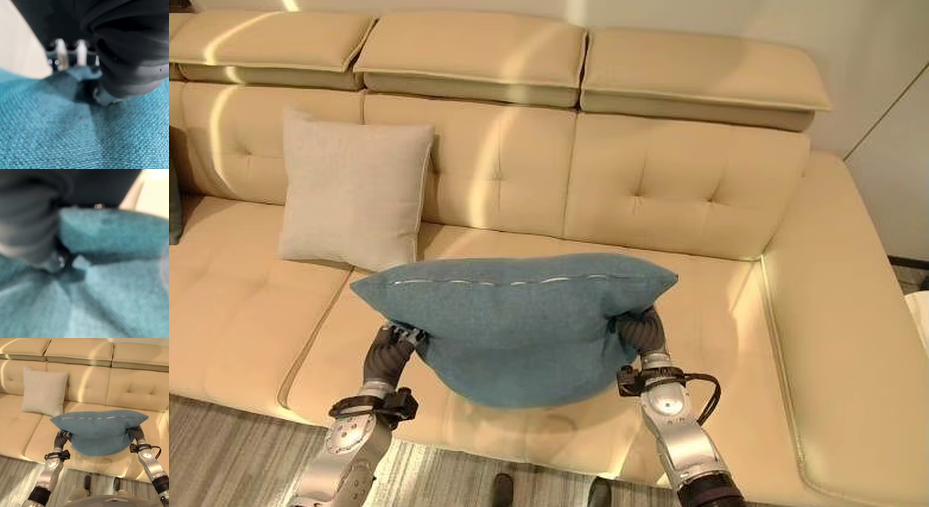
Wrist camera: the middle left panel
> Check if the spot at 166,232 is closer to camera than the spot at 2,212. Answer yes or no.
No
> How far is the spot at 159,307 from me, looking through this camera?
8.6 cm
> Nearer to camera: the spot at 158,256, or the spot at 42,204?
The spot at 42,204
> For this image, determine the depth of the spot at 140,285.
9.2 cm
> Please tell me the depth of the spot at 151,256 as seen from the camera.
10.1 cm
